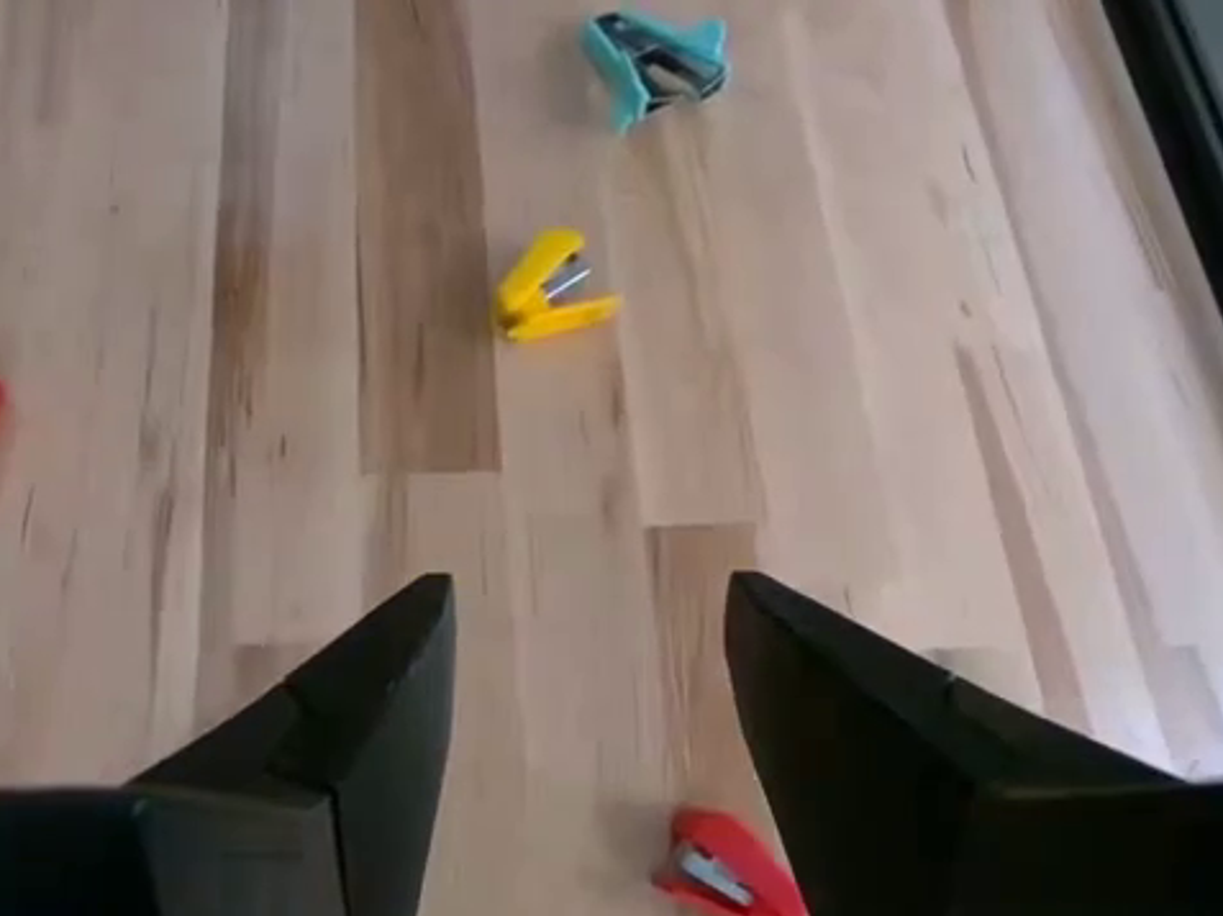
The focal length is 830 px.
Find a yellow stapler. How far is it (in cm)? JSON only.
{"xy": [539, 316], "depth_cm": 26.7}
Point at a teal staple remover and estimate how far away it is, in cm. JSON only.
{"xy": [657, 62], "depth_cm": 31.7}
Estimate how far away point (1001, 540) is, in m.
0.293
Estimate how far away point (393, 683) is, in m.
0.074
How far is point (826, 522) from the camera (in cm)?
28.0
